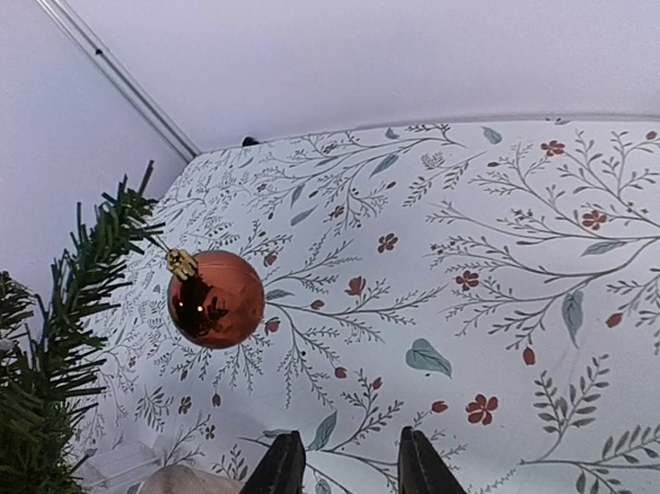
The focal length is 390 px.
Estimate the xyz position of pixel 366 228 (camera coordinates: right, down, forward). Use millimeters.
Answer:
(29, -15, 303)

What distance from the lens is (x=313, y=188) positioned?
0.38 meters

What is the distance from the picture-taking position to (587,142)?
232mm

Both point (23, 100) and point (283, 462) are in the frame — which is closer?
point (283, 462)

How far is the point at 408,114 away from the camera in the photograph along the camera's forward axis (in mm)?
384

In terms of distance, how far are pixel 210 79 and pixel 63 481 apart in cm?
52.0

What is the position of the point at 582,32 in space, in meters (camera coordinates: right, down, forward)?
(0.187, -0.162, 0.213)

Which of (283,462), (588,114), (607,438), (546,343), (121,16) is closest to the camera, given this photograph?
(283,462)

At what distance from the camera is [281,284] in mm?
316

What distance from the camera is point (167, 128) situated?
2.199 ft

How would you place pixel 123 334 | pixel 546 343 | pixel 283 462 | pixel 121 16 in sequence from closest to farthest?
pixel 283 462 → pixel 546 343 → pixel 123 334 → pixel 121 16

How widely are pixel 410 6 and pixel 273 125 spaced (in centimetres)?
29.3

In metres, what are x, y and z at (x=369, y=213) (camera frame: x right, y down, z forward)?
(0.032, -0.027, 0.312)

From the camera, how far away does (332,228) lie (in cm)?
32.7

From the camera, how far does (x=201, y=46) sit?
45.0 cm

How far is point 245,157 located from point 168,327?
0.27m

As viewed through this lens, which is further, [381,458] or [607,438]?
[381,458]

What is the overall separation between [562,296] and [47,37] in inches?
31.51

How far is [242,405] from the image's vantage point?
25.8 cm

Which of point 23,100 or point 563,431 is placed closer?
point 563,431

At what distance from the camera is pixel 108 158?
0.61 meters

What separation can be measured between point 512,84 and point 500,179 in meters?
0.10

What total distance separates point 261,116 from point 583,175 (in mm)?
432
